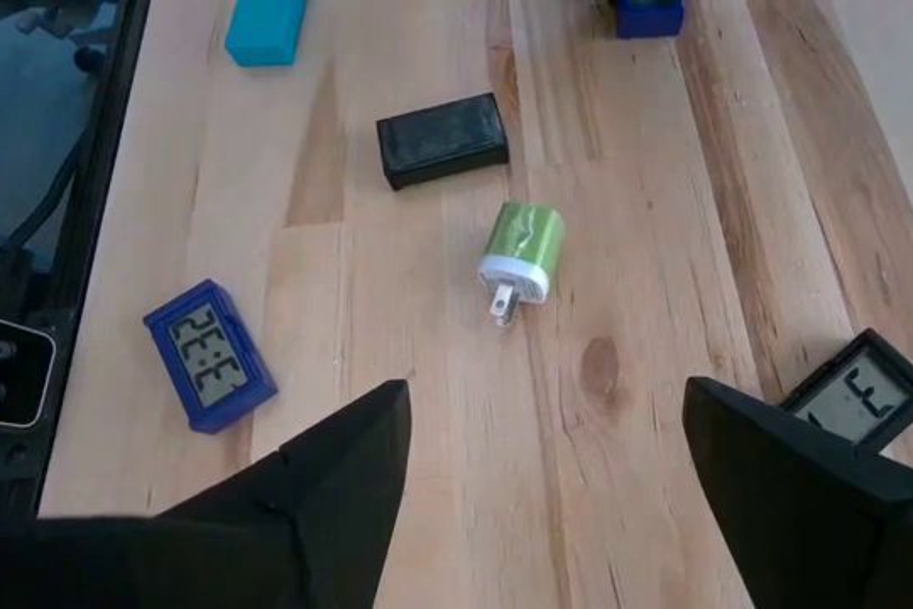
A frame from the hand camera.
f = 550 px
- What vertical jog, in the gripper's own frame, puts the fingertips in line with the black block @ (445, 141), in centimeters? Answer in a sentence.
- The gripper's vertical error to the black block @ (445, 141), expressed in its own frame, is 3.6 cm up.
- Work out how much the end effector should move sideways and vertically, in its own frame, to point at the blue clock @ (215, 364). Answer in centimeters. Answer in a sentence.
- The sideways and vertical offset from the gripper's axis to the blue clock @ (215, 364) is 14.0 cm to the left and 5.4 cm down.
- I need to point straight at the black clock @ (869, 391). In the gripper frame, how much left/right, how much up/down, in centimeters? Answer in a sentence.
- To center the black clock @ (869, 391) on the tool axis, the gripper moves 13.2 cm to the right and 5.1 cm down.
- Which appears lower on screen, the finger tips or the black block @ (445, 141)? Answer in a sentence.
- In the image, the finger tips appear lower than the black block @ (445, 141).
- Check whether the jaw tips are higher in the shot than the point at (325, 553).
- Yes.
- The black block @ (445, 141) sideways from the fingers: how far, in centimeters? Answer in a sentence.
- The left-right offset of the black block @ (445, 141) with respect to the end effector is 4.1 cm to the left.
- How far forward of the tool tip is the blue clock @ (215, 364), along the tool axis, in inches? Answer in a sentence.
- In the pointing direction, the distance still to close between the jaws and the blue clock @ (215, 364) is 4.8 in.
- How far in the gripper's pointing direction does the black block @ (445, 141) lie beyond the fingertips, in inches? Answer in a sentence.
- Projected onto the approach axis, the distance from the fingertips to the black block @ (445, 141) comes to 7.4 in.
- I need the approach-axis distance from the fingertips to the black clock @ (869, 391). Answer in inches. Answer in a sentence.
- In the pointing direction, the distance still to close between the jaws and the black clock @ (869, 391) is 3.6 in.
